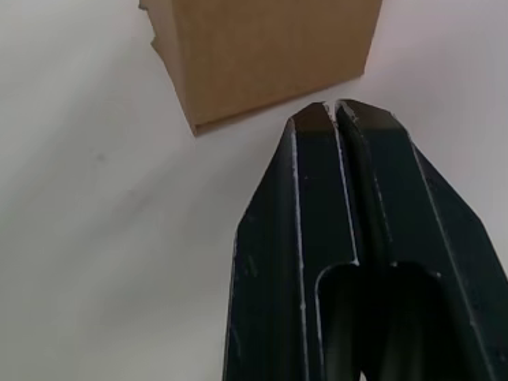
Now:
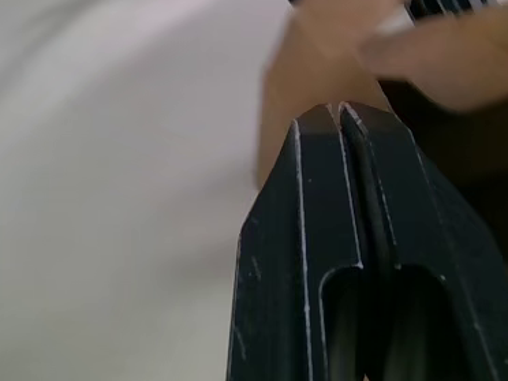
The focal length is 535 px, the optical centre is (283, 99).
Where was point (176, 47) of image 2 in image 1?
out of view
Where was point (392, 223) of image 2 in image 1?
on the gripper
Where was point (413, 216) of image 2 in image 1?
on the gripper
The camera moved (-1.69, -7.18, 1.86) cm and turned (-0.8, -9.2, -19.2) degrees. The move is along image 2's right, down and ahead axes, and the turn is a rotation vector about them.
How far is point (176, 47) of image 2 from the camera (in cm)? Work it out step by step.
In image 1: out of view, so can't triangulate
Depth ≈ 22.0 cm
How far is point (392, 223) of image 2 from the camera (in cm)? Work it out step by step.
In image 1: it moves with the camera, so can't triangulate
Depth ≈ 6.2 cm
